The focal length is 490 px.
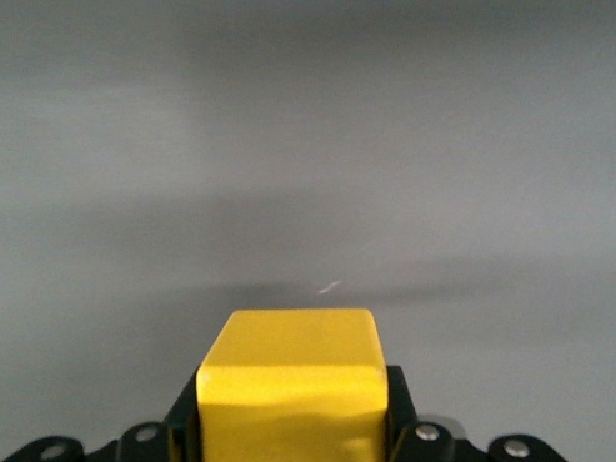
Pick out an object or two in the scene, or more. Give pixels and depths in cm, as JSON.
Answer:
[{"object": "block", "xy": [289, 407], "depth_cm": 12.4}]

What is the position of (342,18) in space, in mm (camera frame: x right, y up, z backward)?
(17, 104, -233)

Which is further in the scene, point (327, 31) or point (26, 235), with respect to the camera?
point (26, 235)

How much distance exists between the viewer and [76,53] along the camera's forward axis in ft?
0.789

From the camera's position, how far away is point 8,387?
0.283 metres

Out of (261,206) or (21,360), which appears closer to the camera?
(261,206)

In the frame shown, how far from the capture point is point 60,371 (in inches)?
11.02

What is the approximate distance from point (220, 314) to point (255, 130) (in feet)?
0.334

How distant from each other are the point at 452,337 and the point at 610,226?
0.102 m

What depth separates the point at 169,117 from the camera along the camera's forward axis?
24.6 cm

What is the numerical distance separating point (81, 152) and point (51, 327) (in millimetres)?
101

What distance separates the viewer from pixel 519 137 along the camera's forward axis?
9.55 inches

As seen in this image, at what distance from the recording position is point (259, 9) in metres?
0.233

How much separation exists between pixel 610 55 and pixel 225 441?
246 mm

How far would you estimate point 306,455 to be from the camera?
0.410 ft

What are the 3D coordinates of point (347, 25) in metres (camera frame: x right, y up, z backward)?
(0.020, 0.100, -0.234)

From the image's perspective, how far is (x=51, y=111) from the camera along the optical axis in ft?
0.811

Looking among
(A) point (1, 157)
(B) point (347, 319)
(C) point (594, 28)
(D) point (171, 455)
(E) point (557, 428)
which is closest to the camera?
(D) point (171, 455)
